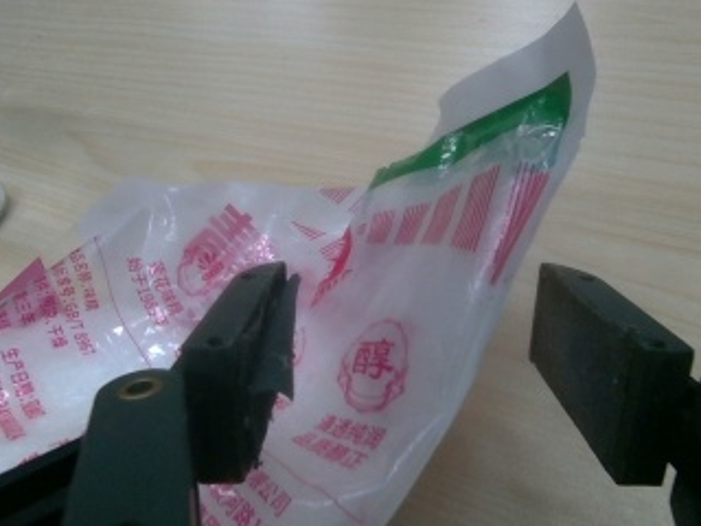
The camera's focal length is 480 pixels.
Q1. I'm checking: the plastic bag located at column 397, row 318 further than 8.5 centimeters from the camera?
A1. yes

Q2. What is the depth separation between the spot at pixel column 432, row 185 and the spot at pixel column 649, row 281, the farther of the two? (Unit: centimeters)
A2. 2.6 centimeters

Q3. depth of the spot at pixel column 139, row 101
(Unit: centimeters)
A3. 28.1 centimeters

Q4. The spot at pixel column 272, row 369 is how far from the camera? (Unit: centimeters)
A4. 8.1 centimeters

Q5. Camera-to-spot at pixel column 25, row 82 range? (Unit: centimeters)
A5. 32.0 centimeters

